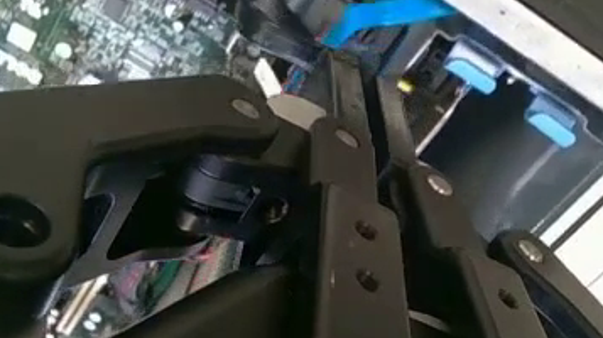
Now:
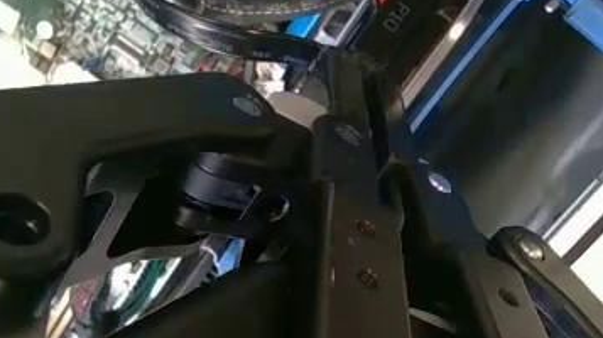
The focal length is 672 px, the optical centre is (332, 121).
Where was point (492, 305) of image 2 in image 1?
on the gripper
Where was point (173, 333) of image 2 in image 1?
on the gripper
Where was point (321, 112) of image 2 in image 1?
on the gripper
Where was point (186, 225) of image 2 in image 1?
on the gripper
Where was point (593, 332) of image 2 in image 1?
on the gripper
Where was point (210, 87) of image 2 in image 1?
on the gripper
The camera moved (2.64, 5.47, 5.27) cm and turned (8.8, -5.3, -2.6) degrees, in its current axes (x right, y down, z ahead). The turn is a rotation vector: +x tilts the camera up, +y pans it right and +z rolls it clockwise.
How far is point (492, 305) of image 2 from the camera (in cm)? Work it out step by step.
Same point in image 1: it moves with the camera, so can't triangulate
Estimated depth ≈ 9.1 cm
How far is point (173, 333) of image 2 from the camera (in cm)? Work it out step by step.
Same point in image 1: it moves with the camera, so can't triangulate
Estimated depth ≈ 7.3 cm
